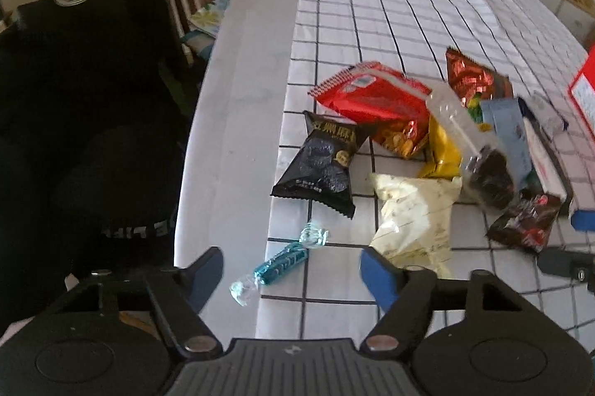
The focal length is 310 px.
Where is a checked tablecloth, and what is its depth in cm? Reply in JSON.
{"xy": [398, 7], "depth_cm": 39.3}
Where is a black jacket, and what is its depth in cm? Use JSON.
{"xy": [59, 135], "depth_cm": 40.8}
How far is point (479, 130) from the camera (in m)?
0.200
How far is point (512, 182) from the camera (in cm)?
20.4
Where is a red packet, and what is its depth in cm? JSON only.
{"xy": [378, 99], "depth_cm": 23.8}
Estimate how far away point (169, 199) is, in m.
0.488
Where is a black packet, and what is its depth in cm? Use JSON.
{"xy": [322, 166], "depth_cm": 20.3}
